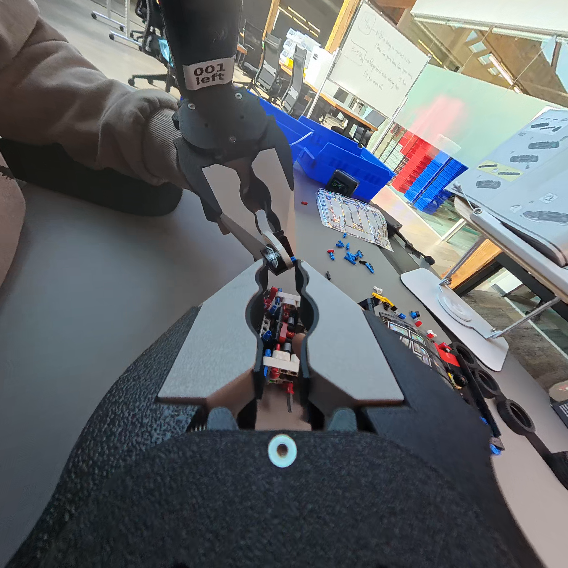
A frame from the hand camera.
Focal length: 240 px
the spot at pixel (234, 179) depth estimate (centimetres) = 19.2
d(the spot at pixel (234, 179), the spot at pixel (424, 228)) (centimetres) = 434.9
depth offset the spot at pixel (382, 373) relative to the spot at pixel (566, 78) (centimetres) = -313.3
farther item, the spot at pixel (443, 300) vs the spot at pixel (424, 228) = spot at pixel (424, 228)
